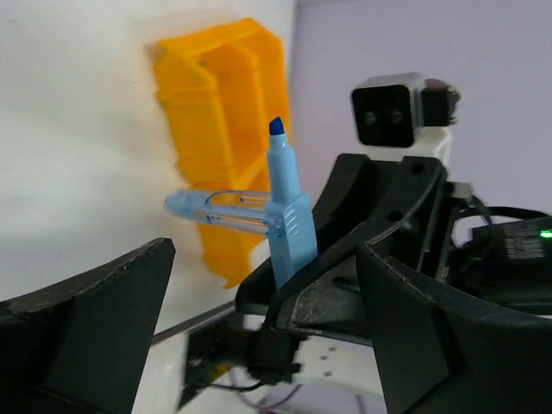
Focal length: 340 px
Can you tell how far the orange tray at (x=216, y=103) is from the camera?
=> The camera's distance to the orange tray at (x=216, y=103) comes out to 363 millimeters.
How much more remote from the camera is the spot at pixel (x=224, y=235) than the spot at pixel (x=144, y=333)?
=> The camera's distance to the spot at pixel (x=224, y=235) is greater than its distance to the spot at pixel (x=144, y=333) by 357 millimeters.
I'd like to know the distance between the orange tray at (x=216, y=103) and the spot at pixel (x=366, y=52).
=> The distance separating the orange tray at (x=216, y=103) and the spot at pixel (x=366, y=52) is roughly 577 millimeters.
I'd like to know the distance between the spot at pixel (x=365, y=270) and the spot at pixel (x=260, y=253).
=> The actual distance between the spot at pixel (x=365, y=270) and the spot at pixel (x=260, y=253) is close to 609 millimeters.
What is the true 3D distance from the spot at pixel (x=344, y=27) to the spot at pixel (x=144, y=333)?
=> Taking depth into account, the spot at pixel (x=344, y=27) and the spot at pixel (x=144, y=333) are 875 millimeters apart.
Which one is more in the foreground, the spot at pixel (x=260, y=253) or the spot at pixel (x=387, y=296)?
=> Between the spot at pixel (x=260, y=253) and the spot at pixel (x=387, y=296), the one more in the foreground is the spot at pixel (x=387, y=296).
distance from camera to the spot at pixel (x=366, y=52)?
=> The spot at pixel (x=366, y=52) lies at roughly 796 millimeters from the camera.
